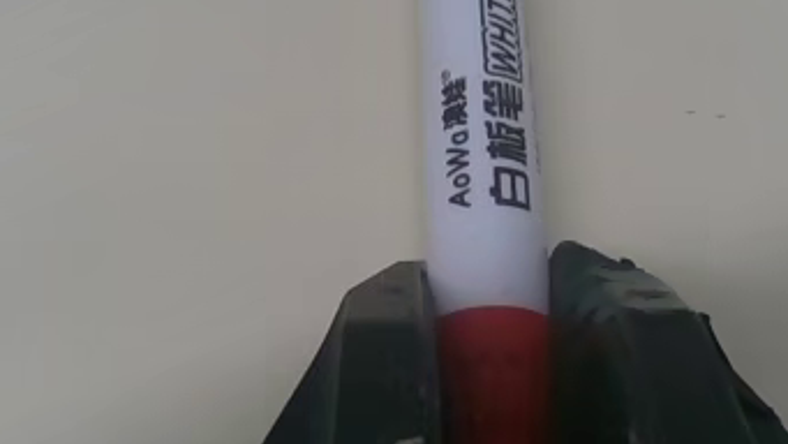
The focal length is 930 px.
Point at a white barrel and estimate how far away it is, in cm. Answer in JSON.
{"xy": [484, 167], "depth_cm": 10.1}
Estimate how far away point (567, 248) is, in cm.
9.9
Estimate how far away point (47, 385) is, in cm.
11.1
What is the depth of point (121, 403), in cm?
10.8
